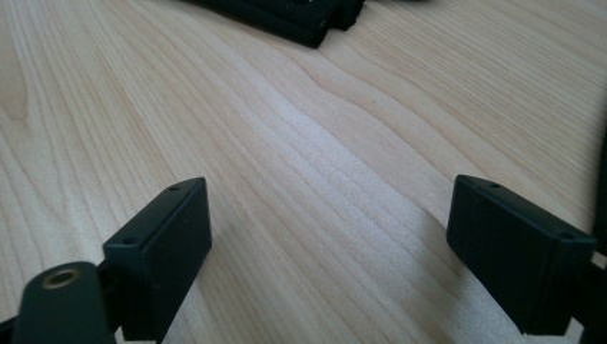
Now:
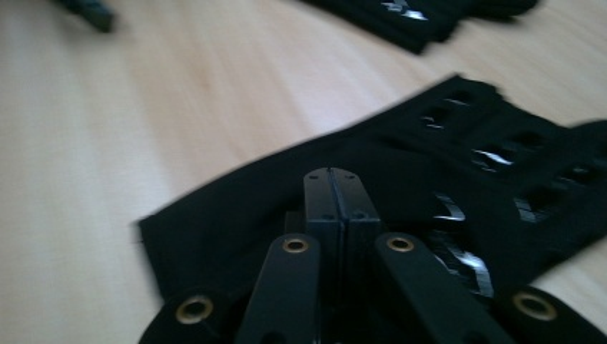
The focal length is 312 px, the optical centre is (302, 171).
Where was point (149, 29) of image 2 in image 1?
out of view
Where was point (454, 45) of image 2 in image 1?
[352, 31]
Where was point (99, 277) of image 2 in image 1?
out of view
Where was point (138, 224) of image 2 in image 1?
out of view
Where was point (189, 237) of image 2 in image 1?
out of view
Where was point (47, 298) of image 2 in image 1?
out of view
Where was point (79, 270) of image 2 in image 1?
out of view
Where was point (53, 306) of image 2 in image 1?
out of view
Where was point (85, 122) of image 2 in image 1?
out of view
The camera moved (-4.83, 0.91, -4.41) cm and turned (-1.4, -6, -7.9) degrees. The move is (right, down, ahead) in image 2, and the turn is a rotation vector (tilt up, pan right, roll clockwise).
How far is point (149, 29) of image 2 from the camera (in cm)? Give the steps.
In image 1: out of view, so can't triangulate
Estimated depth ≈ 22.3 cm
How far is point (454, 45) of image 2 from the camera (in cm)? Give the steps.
In image 1: (352, 31)
Lens distortion: small
With the camera's turn undone = (352, 31) rotated by (1.4, 6, 7.9) degrees = (407, 29)
Disparity in x = 407 − 454 = -47 px
Pixels from centre = 407 − 302 = 105 px
Depth = (focal length × move right − pixels from centre × move ahead) / disparity = (312 × (-4.83) − 105 × (-4.41)) / (-47) = (-1506.96 − (-463.05)) / (-47) = -1043.91 / (-47) = 22.2 cm
